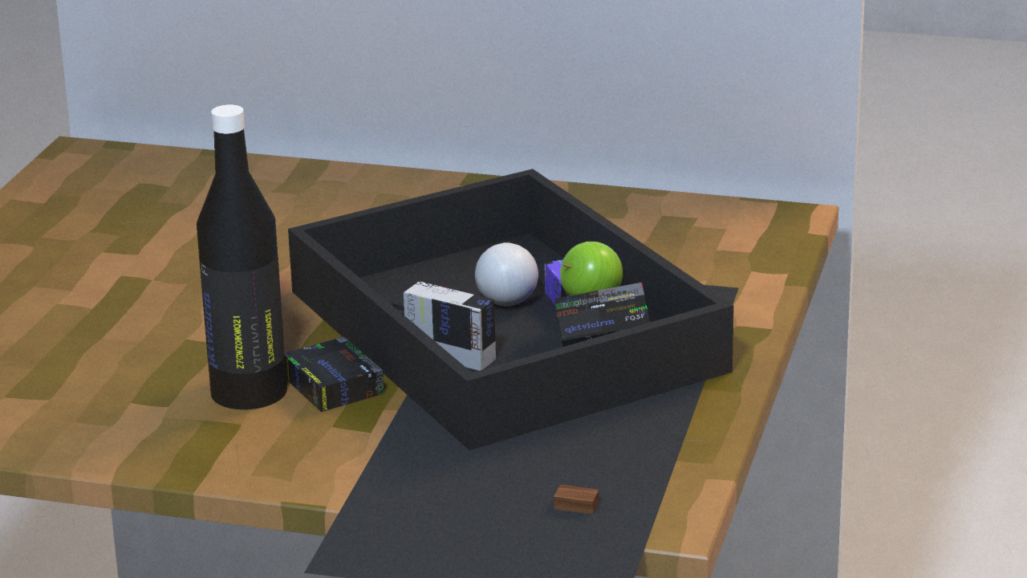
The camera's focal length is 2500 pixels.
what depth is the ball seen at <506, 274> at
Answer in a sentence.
The camera is 2.60 m from the ball seen at <506, 274>.
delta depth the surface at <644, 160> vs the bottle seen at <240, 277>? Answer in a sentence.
It's 0.57 m deeper.
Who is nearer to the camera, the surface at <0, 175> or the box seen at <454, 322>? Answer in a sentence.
The box seen at <454, 322> is closer to the camera.
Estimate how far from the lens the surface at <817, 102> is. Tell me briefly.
Close to 2.88 m.
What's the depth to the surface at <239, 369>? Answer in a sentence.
It's about 2.44 m away.
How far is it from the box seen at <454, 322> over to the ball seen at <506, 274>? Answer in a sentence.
That's roughly 0.12 m.
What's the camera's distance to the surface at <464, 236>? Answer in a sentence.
It's 2.76 m away.
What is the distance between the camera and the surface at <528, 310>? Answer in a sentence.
It's roughly 2.63 m from the lens.
